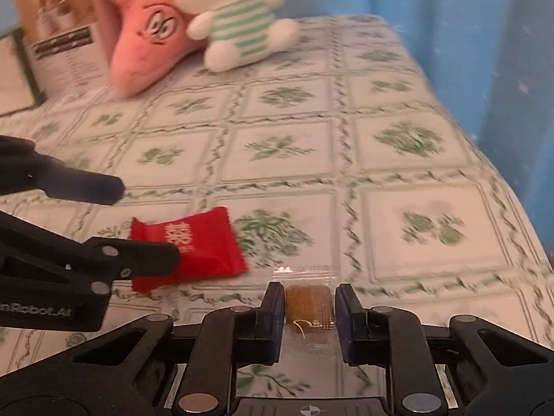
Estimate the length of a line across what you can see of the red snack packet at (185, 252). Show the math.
Real size ≈ 3.5 cm
Opposite edges: (181, 219), (190, 280)
Size in pixels = √((190 - 181)² + (280 - 219)²) = 62 px
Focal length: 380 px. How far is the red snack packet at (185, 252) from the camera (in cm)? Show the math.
Depth = focal length × real size / size in pixels = 380 × 3.5 / 62 = 21.5 cm
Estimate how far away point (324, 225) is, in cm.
23.4
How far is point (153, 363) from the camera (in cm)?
7.1
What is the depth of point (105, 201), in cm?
20.9
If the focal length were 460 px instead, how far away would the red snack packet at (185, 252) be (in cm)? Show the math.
Depth = focal length × real size / size in pixels = 460 × 3.5 / 62 = 26.0 cm
